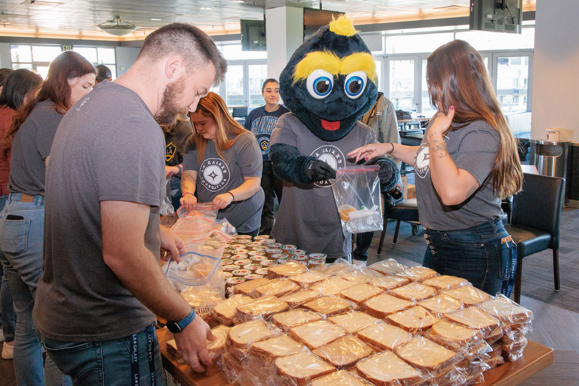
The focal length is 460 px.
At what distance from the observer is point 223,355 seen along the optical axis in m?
1.21

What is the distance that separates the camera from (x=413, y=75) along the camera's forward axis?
13.1 meters

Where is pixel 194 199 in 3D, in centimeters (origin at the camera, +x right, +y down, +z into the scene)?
(-50, 4, 243)

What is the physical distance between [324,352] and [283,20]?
28.0ft

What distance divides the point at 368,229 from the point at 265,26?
813cm

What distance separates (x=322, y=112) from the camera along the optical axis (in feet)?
7.17

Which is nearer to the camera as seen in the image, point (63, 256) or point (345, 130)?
point (63, 256)

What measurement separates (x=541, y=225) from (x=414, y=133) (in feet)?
18.2

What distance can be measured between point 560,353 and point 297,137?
143 centimetres

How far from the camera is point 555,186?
3252mm

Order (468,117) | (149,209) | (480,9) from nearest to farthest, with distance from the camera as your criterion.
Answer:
(149,209)
(468,117)
(480,9)

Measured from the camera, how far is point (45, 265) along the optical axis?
1179 mm

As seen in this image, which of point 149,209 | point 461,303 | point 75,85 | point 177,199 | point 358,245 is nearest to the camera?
point 149,209

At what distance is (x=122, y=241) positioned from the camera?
101cm

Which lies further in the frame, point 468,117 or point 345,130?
point 345,130

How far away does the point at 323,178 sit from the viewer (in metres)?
2.03

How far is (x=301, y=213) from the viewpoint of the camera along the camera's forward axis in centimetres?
229

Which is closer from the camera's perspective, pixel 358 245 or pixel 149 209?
pixel 149 209

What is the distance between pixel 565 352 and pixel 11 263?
2357mm

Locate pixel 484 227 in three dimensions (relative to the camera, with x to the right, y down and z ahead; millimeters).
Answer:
(772, 137, 1833)

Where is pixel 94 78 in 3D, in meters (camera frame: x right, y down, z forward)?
(-0.96, -0.56, 2.28)

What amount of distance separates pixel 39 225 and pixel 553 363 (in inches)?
86.6

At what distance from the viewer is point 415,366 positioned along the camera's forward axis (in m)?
1.09
